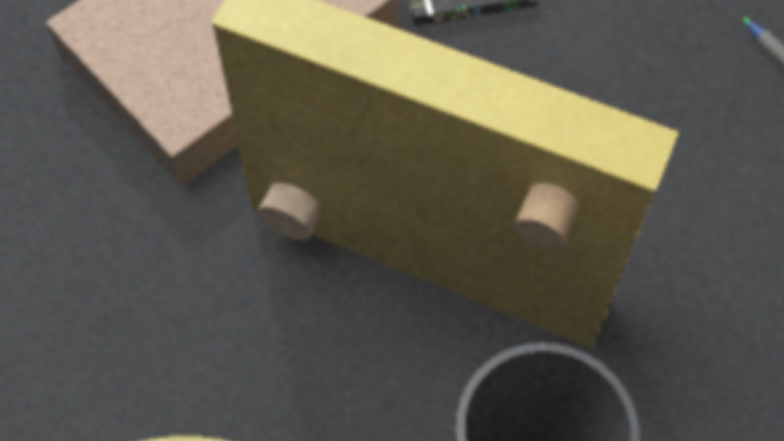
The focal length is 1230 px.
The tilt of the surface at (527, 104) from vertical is 90°.
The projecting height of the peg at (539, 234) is 17 millimetres.
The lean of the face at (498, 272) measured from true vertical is 0°.
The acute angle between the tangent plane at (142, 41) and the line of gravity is 90°.
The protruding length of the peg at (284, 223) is 13 millimetres.
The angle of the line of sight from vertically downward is 27°.
